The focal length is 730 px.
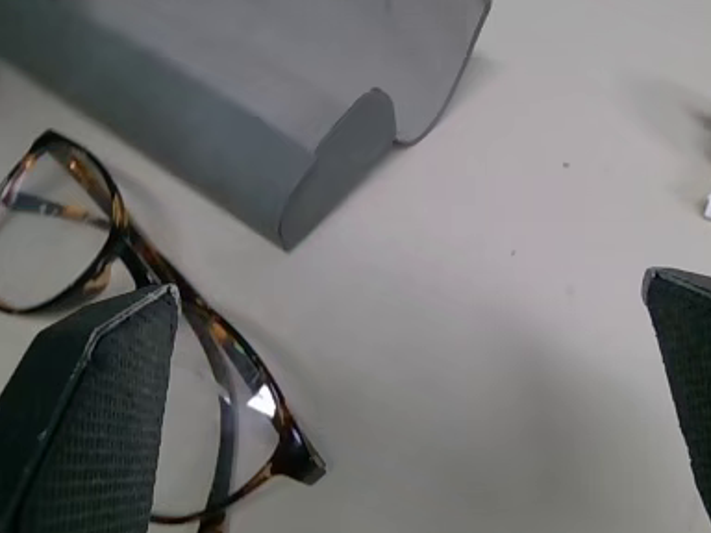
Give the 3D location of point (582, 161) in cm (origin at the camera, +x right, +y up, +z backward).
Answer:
(7.9, 3.6, -25.5)

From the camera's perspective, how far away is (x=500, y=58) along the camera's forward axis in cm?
28.8

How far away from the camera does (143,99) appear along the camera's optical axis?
22.6 centimetres

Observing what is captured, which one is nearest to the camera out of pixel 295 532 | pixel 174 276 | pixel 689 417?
pixel 689 417

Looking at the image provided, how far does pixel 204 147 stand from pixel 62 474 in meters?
0.162

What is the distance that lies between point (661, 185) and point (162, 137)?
0.168 meters

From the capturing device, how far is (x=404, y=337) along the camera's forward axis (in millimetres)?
199

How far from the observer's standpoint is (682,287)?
9.2cm

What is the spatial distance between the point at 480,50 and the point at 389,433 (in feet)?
0.568

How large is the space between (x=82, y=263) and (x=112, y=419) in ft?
0.455

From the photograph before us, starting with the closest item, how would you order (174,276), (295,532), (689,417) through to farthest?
(689,417) < (295,532) < (174,276)

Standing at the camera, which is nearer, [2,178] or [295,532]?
[295,532]

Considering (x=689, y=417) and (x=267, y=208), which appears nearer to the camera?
(x=689, y=417)

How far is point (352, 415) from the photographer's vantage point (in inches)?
7.16

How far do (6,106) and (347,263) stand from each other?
5.16 inches

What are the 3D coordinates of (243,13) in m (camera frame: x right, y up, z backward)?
(-0.044, 0.101, -0.290)

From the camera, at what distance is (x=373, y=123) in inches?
8.78

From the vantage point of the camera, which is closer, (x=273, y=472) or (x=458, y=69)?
(x=273, y=472)

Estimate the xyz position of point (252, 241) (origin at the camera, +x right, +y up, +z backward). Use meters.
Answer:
(-0.030, 0.007, -0.217)

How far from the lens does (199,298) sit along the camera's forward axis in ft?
0.655

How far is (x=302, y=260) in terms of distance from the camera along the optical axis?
8.45 inches

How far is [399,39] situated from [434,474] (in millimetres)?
160

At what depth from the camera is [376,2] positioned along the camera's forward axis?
268 millimetres
